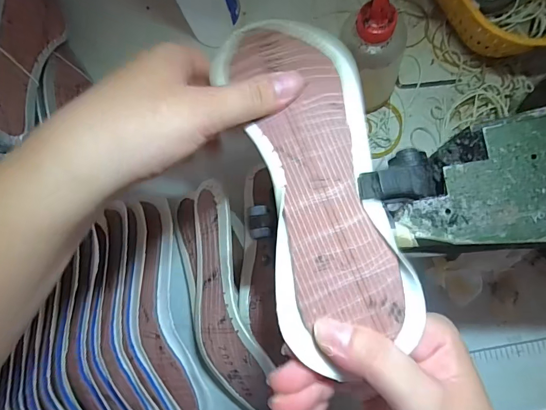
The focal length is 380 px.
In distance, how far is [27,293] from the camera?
0.176m

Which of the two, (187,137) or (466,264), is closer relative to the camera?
(187,137)

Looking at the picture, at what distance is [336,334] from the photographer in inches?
7.15

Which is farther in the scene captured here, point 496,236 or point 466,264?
point 466,264

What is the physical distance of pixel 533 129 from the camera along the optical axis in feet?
0.674

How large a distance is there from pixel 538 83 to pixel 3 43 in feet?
1.573

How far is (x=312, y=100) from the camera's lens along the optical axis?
21.2cm

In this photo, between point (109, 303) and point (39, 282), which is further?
point (109, 303)

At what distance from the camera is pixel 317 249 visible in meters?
0.198

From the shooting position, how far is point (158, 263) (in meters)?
0.371

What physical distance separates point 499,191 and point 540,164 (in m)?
0.026

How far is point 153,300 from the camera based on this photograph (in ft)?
1.183

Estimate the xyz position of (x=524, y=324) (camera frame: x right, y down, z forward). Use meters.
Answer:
(0.240, 0.114, 0.366)

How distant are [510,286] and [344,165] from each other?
10.42 inches

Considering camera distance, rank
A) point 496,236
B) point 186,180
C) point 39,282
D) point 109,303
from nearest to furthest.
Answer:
point 39,282 < point 496,236 < point 109,303 < point 186,180

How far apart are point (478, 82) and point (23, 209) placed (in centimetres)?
40.4

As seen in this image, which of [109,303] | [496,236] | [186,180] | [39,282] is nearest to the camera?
[39,282]

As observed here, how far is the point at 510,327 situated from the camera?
1.203 feet

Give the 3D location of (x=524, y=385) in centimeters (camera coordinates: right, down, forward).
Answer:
(23.5, 16.9, 35.8)

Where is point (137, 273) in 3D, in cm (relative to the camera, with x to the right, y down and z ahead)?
(-12.7, 6.4, 35.8)

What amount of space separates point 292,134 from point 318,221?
0.163ft

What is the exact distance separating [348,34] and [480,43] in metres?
0.136

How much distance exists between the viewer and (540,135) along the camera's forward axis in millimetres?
205
